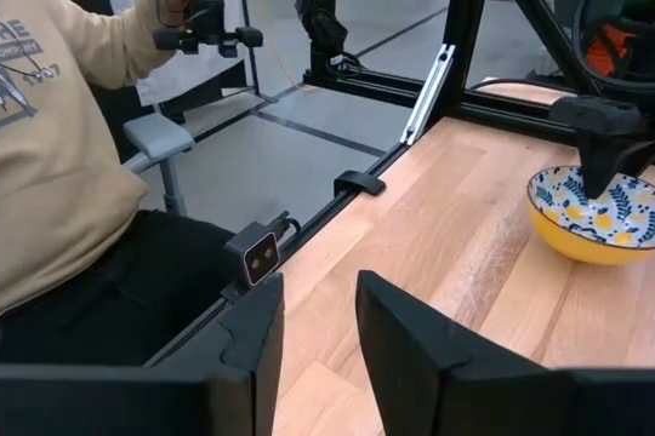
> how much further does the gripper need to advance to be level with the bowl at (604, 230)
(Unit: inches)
10.4
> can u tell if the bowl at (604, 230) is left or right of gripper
right
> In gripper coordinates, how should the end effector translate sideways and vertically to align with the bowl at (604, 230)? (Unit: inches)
right 12.3, then down 3.5
